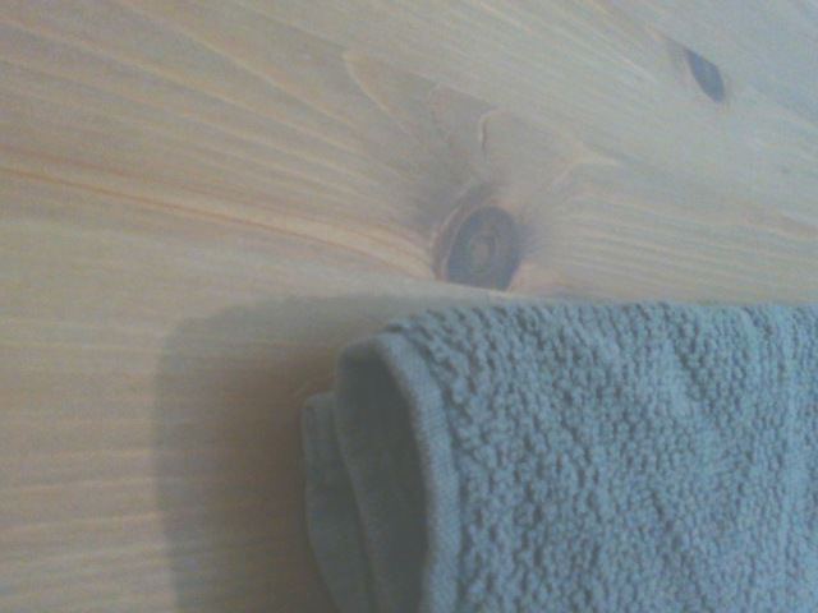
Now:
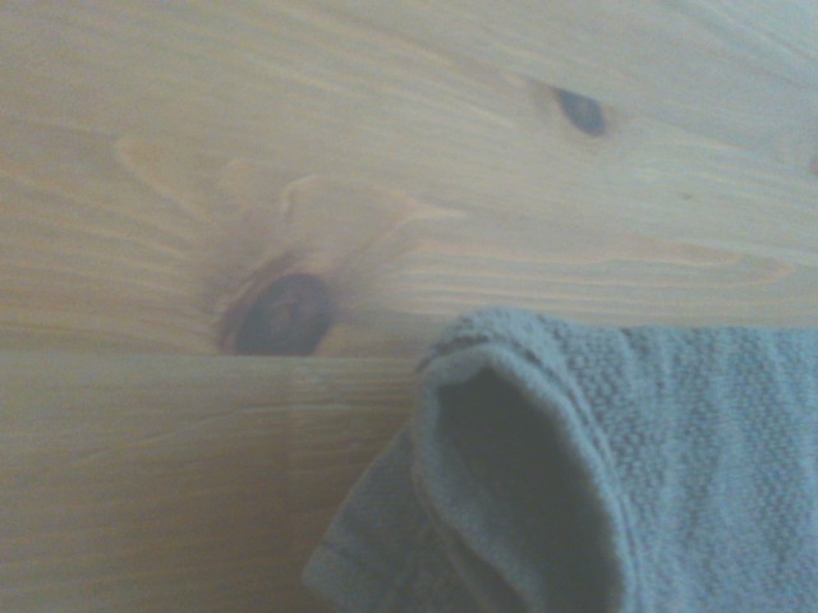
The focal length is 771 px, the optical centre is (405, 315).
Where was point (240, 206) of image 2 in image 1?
[445, 132]
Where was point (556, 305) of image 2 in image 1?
[693, 263]
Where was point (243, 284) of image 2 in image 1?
[449, 211]
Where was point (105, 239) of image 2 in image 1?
[338, 151]
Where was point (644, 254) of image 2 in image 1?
[757, 222]
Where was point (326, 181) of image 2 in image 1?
[512, 116]
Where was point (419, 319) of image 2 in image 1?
[589, 265]
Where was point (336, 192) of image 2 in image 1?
[521, 128]
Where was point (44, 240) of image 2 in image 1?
[289, 146]
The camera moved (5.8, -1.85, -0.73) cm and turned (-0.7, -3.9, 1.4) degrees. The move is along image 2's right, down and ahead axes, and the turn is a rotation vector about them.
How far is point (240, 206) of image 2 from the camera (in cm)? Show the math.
Match in image 1: (445, 132)
Lens distortion: small
With the camera's turn undone = (445, 132) rotated by (0.7, 3.9, -1.4) degrees = (493, 119)
Disparity in x = 493 - 240 = 253 px
Pixels from centre = 493 - 405 = 88 px
Depth = (focal length * move right - pixels from centre * move ahead) / disparity = (771 * 5.8 - 88 * (-0.73)) / 253 = (4471.8 - (-64.24)) / 253 = 4536.04 / 253 = 17.9 cm
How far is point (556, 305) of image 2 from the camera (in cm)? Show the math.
Match in image 1: (693, 263)
Lens distortion: small
With the camera's turn undone = (693, 263) rotated by (0.7, 3.9, -1.4) degrees = (753, 244)
Disparity in x = 753 - 556 = 197 px
Pixels from centre = 753 - 405 = 348 px
Depth = (focal length * move right - pixels from centre * move ahead) / disparity = (771 * 5.8 - 348 * (-0.73)) / 197 = (4471.8 - (-254.04)) / 197 = 4725.84 / 197 = 24.0 cm
